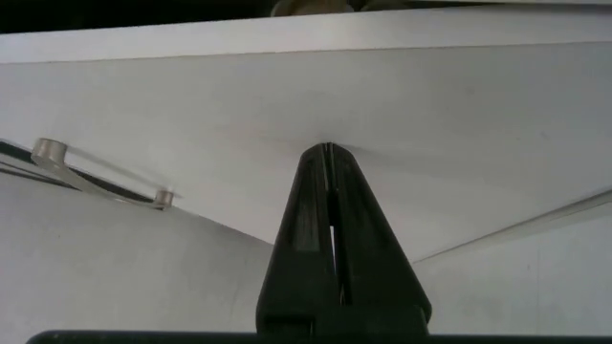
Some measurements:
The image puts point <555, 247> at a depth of 73 cm.
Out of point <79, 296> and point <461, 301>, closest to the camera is point <461, 301>.
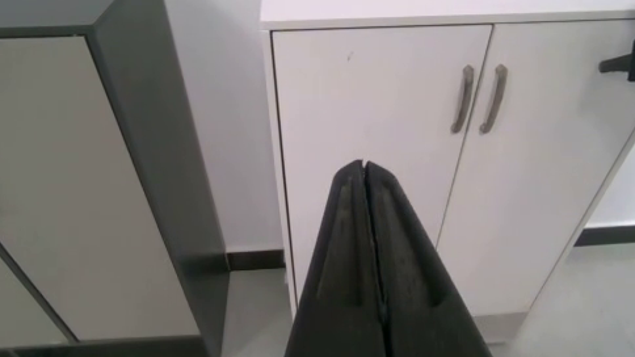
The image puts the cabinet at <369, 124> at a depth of 56 cm.
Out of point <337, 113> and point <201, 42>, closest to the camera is point <337, 113>.
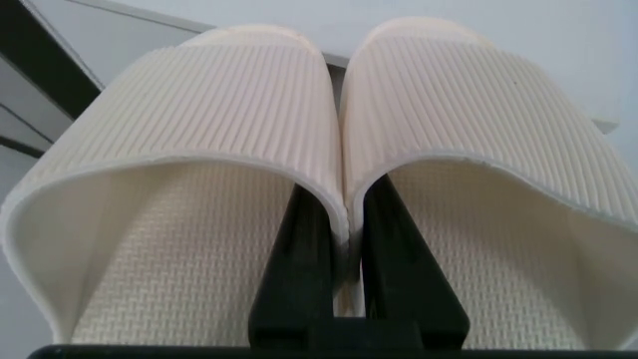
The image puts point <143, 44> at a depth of 35 cm.
